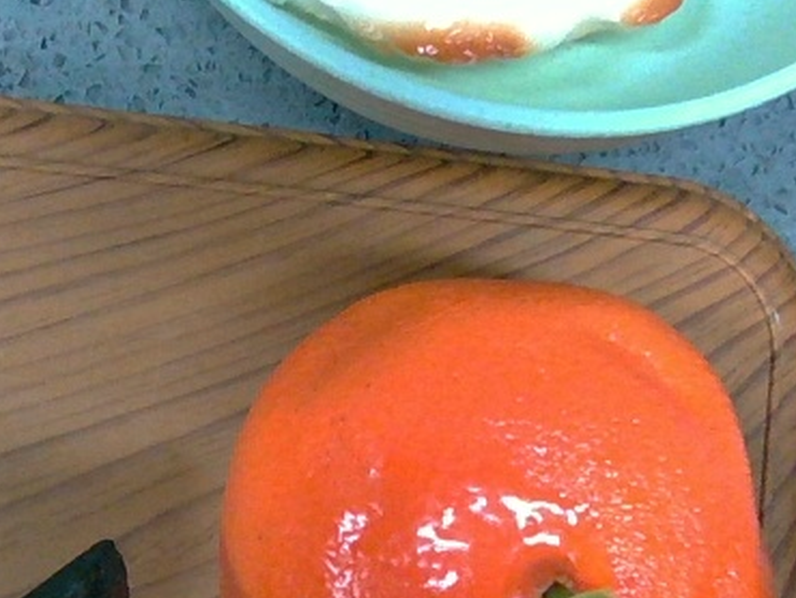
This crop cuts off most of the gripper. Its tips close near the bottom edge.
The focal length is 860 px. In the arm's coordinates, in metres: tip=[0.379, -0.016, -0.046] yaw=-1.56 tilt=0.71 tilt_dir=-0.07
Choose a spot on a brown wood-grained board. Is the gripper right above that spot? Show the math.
Brown wood-grained board: pixel (5, 317)
Spot straight below the gripper: (485, 577)
Offset right in the picture: about -0.074 m
Offset up in the picture: about 0.041 m
Picture right, in the arm's axes = (cos(yaw), sin(yaw)) = (cos(-1.56), sin(-1.56)) = (0.011, -1.000)
Picture up, in the arm's axes = (-sin(yaw), cos(yaw)) = (1.000, 0.011)
Move = offset right * picture right + offset up * picture up = -0.074 * (0.011, -1.000) + 0.041 * (1.000, 0.011) = (0.040, 0.074) m
New position = tip + move = (0.379, -0.016) + (0.040, 0.074) = (0.419, 0.058) m
Distance to move = sqrt(0.040^2 + 0.074^2) = 0.084 m
Lined up (within 0.02 m)? 0.084 >= 0.02, so no
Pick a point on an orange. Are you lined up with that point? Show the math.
Orange: pixel (478, 452)
Spot straight below the gripper: (485, 577)
Offset right in the picture: about -0.003 m
Offset up in the picture: about 0.013 m
Picture right, in the arm's axes = (cos(yaw), sin(yaw)) = (cos(-1.56), sin(-1.56)) = (0.011, -1.000)
Picture up, in the arm's axes = (-sin(yaw), cos(yaw)) = (1.000, 0.011)
Move = offset right * picture right + offset up * picture up = -0.003 * (0.011, -1.000) + 0.013 * (1.000, 0.011) = (0.013, 0.003) m
New position = tip + move = (0.379, -0.016) + (0.013, 0.003) = (0.392, -0.013) m
Distance to move = sqrt(0.013^2 + 0.003^2) = 0.013 m
Lined up (within 0.02 m)? 0.013 < 0.02, so yes
